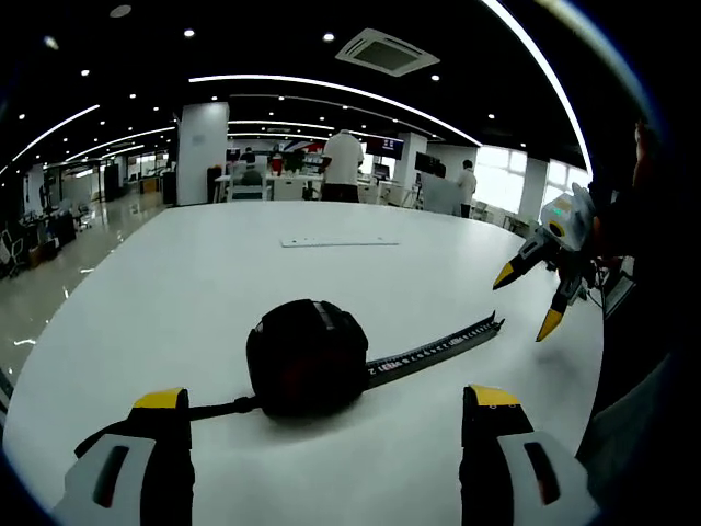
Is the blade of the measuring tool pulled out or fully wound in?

The blade is partly pulled out of its case.

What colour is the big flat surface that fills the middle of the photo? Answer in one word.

White

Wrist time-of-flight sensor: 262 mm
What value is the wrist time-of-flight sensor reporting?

262 mm

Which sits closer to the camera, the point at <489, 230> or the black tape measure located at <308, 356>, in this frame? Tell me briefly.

Should be the black tape measure located at <308, 356>.

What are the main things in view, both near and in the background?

Tape measure, ruler-like strip, table, grippers, people, ceiling lights

